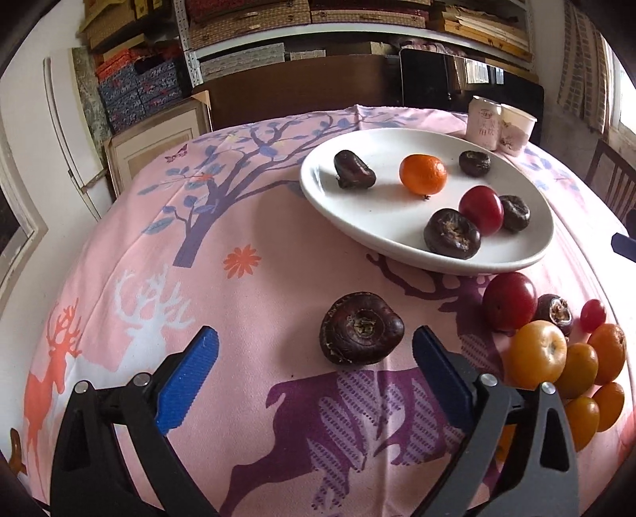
Could you estimate how much farther the spot at x=357, y=284 is from the camera than the spot at x=351, y=458? In mm, please.
=> 71
Which one is closer to the lens, the spot at x=257, y=174 or the spot at x=400, y=236, in this image?
=> spot at x=400, y=236
What's the camera's distance to the spot at x=109, y=287? In mm, please.
=> 177
How far is the spot at x=401, y=391 from where the picture was taken? In mm, please.
=> 112
